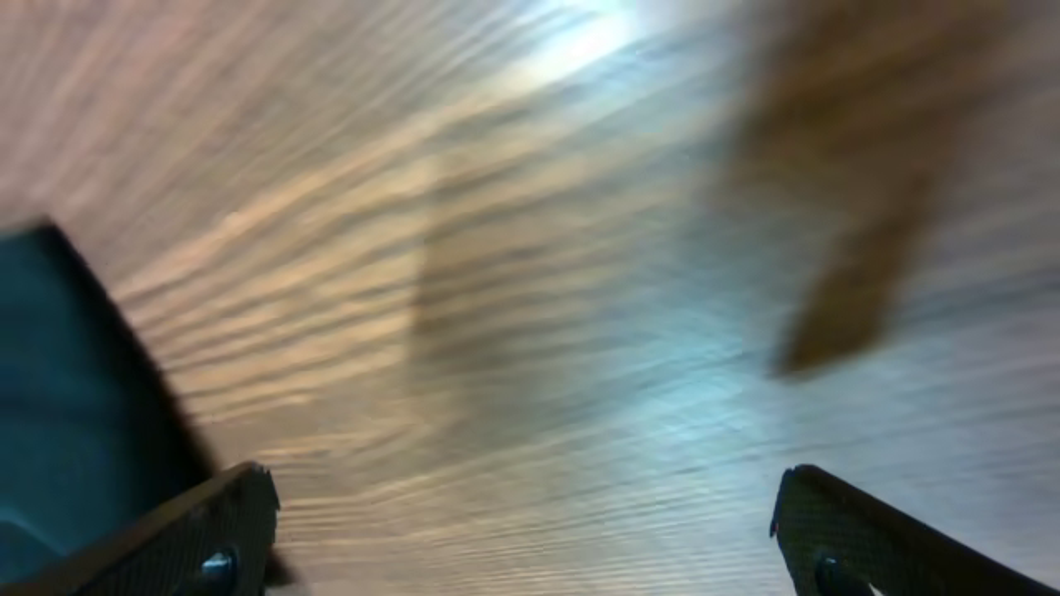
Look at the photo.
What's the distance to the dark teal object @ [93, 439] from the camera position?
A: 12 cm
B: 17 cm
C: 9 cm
B: 17 cm
